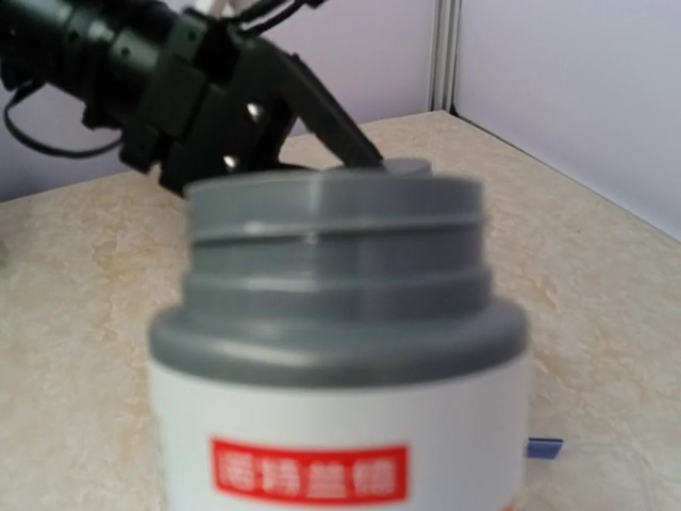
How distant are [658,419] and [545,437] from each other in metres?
0.09

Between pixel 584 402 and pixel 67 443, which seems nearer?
pixel 67 443

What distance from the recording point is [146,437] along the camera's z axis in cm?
35.5

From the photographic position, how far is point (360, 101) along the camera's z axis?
88.6 centimetres

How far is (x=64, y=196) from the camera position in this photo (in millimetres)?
652

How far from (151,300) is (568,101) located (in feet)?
1.95

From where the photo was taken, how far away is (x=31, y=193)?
70.1cm

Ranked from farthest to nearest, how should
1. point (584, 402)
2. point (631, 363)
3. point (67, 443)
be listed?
1. point (631, 363)
2. point (584, 402)
3. point (67, 443)

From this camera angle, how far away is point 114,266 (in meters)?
0.52

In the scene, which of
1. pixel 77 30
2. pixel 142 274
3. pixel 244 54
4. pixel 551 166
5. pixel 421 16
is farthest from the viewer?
pixel 421 16

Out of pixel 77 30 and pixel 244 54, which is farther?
pixel 77 30

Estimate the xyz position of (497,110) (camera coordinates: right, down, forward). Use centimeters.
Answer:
(26.2, -23.5, 84.1)

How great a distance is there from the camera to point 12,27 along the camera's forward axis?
0.688ft

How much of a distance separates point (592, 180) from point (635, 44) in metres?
0.19

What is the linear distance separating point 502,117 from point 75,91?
29.00 inches

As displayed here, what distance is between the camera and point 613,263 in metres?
0.52

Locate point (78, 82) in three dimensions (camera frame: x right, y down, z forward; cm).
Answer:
(-11.3, -7.6, 21.8)

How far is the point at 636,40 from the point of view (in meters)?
0.57

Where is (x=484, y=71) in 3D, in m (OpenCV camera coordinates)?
(0.244, -0.300, 0.844)

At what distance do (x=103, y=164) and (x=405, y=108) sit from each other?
20.28 inches

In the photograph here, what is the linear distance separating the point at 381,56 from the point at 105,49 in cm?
71.4

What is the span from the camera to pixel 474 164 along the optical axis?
71.7cm

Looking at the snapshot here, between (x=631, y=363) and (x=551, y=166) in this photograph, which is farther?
(x=551, y=166)
